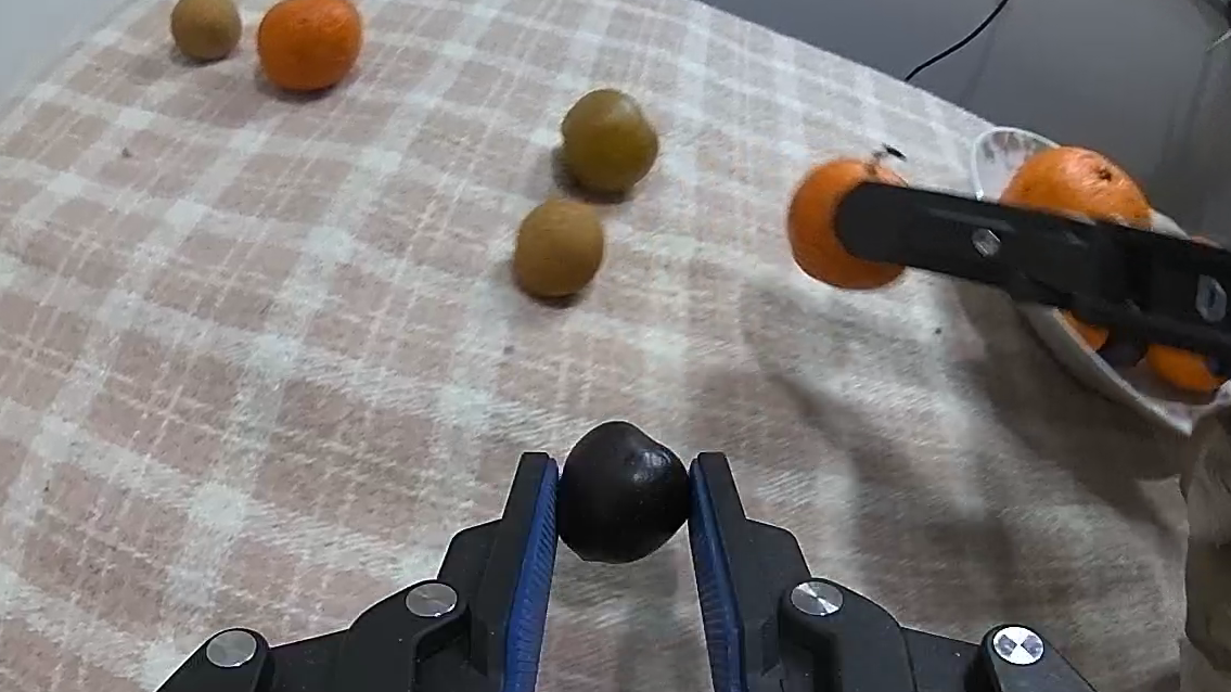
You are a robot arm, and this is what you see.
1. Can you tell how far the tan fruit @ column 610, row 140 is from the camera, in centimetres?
20.4 centimetres
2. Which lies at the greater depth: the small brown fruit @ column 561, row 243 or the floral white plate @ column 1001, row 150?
the floral white plate
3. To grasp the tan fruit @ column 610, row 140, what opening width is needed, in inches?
1.2 inches
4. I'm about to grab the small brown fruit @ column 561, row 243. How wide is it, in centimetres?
2.3 centimetres
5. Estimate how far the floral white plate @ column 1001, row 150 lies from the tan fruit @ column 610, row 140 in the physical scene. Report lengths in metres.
0.196 metres
